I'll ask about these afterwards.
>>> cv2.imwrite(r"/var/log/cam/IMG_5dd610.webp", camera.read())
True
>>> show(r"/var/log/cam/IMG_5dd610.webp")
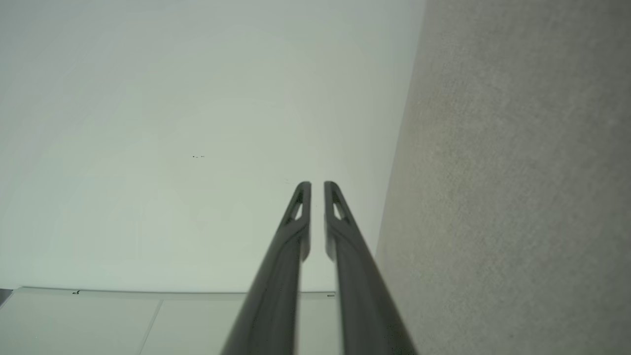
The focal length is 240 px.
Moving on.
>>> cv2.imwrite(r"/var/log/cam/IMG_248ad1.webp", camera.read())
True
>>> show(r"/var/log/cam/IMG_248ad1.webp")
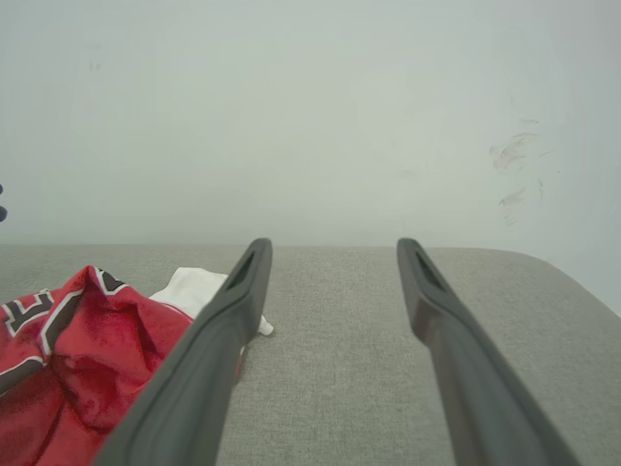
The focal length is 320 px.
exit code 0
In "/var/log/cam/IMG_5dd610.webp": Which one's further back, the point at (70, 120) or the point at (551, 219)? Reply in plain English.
The point at (70, 120) is deeper.
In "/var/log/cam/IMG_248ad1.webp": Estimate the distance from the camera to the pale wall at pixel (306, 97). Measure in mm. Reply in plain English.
The camera is 539 millimetres from the pale wall at pixel (306, 97).
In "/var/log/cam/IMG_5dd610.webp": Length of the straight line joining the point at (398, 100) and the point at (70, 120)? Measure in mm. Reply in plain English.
795 millimetres or so.
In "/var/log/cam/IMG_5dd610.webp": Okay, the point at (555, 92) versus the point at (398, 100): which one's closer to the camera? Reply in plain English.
It looks like the point at (555, 92) is nearer.
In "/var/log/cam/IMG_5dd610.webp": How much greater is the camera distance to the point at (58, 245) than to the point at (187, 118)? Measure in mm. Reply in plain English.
by 173 millimetres
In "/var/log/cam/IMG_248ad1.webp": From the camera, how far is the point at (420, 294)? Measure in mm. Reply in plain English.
Roughly 80 millimetres from the viewpoint.
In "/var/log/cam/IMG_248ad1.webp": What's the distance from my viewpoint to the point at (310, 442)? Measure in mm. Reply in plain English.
Roughly 208 millimetres.
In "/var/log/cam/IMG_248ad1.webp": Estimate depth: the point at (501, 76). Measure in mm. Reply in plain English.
It's roughly 500 millimetres from the lens.
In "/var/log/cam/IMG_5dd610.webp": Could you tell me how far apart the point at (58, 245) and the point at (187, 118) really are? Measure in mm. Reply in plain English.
That's roughly 673 millimetres.
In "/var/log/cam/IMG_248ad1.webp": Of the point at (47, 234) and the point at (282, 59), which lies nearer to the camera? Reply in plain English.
I'd say the point at (282, 59).
